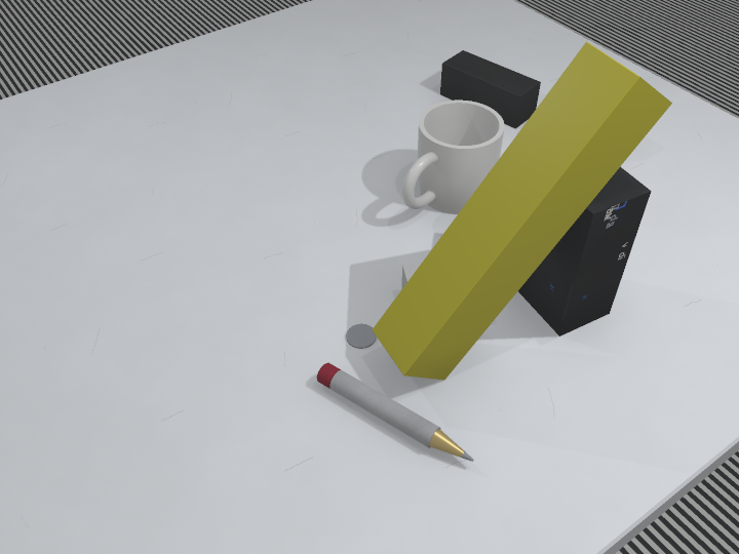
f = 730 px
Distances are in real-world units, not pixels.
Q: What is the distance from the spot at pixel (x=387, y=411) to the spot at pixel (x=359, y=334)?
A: 82mm
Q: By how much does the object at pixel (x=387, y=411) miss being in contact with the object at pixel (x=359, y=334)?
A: 29mm
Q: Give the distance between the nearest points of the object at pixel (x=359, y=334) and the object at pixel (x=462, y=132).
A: 119mm
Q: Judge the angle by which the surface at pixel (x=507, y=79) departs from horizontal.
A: 0 deg
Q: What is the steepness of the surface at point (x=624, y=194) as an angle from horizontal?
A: 1 deg
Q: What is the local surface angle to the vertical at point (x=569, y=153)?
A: 39 deg
